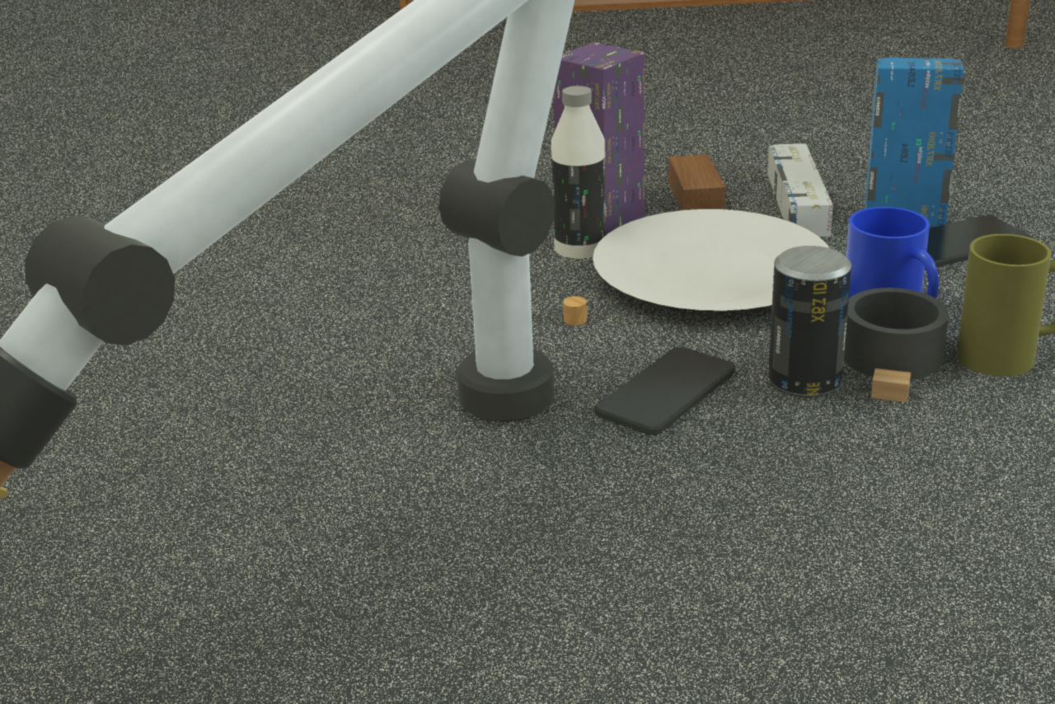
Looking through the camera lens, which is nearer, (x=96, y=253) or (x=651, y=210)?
(x=96, y=253)

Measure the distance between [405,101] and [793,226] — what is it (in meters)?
0.71

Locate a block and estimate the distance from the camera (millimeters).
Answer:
(696, 183), 1615 millimeters

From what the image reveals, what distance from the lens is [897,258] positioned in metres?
1.33

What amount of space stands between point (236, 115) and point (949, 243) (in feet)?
3.33

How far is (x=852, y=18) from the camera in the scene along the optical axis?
7.559 feet

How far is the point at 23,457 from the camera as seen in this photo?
877mm

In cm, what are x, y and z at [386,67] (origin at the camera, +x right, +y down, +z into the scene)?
(-10.1, -20.4, 100.6)

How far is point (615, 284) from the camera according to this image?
141.8cm

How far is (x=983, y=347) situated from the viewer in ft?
4.15

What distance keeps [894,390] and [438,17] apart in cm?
52.0

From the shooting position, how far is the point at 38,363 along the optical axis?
873mm

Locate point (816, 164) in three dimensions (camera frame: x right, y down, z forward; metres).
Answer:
(0.359, -0.233, 1.744)

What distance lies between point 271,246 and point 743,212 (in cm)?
53.2

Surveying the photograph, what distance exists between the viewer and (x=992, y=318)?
1.25 metres

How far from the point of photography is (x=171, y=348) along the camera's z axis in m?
1.38

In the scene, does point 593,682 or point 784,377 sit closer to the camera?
point 593,682
